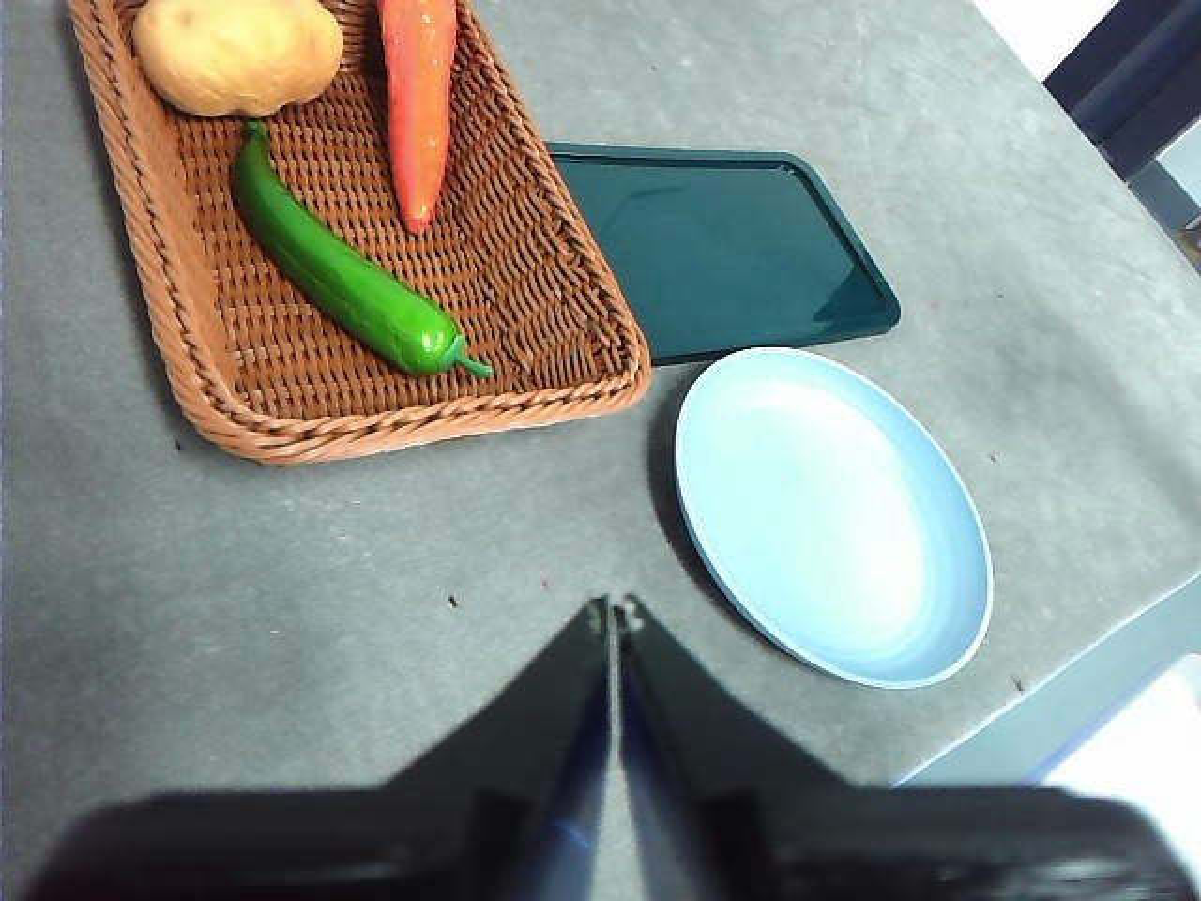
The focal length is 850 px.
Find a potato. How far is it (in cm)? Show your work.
Location: (237, 49)
Opposite edges: (139, 59), (340, 59)
Span in the image = 340 - 139 = 201 px
Physical span: about 9.0 cm
Depth = focal length * physical span / span in the image = 850 * 9.0 / 201 = 38.1 cm
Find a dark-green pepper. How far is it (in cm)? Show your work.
Location: (340, 280)
Opposite edges: (236, 160), (443, 373)
Span in the image = sqrt((443 - 236)^2 + (373 - 160)^2) = 297 px
Physical span: about 14.0 cm
Depth = focal length * physical span / span in the image = 850 * 14.0 / 297 = 40.1 cm
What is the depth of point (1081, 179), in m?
0.886
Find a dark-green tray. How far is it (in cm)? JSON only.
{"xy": [723, 244], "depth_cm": 55.3}
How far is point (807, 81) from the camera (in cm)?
72.9
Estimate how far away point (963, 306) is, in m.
0.656
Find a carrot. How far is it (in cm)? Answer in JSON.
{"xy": [421, 106], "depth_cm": 42.8}
